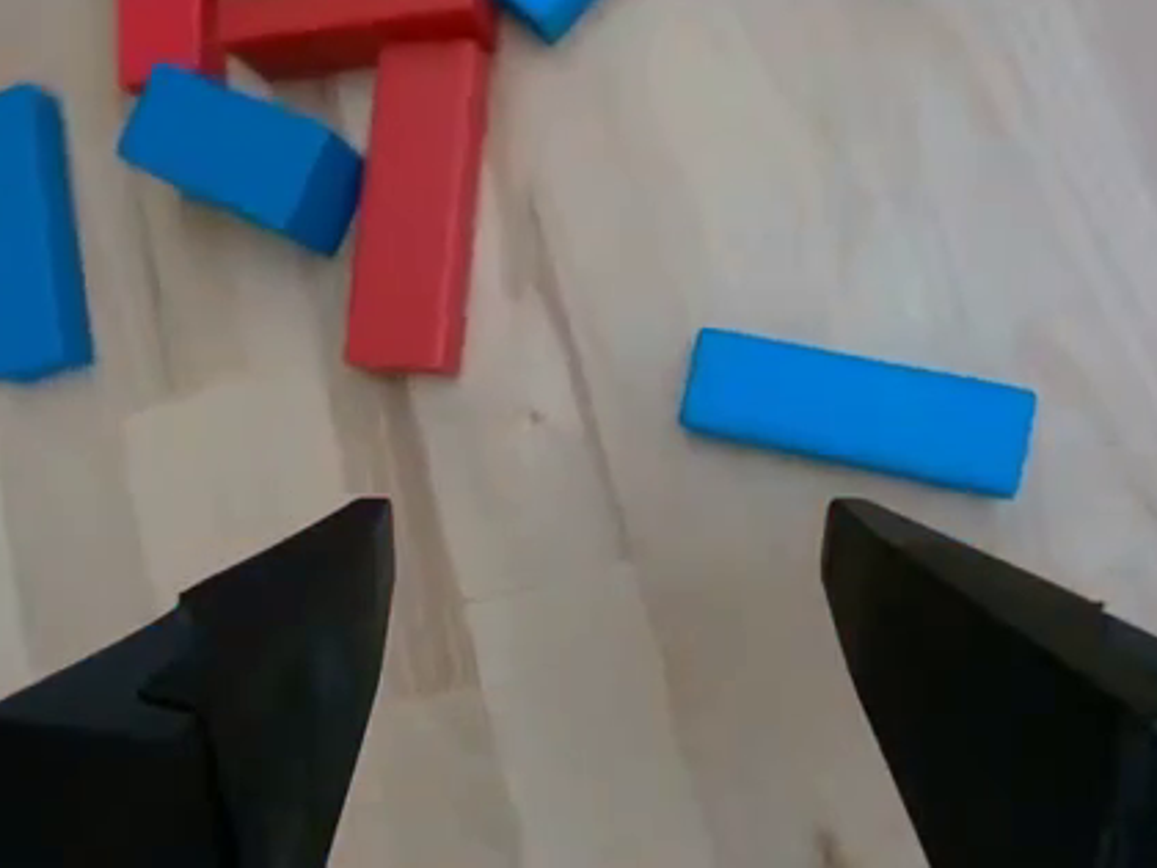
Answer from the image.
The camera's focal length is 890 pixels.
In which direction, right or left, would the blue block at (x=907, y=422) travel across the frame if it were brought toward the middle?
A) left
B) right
A
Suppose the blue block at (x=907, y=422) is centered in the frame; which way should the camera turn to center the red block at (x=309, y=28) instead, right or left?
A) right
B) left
B
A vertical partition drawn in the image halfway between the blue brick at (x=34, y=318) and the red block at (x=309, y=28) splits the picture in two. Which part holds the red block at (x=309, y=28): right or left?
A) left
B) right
B
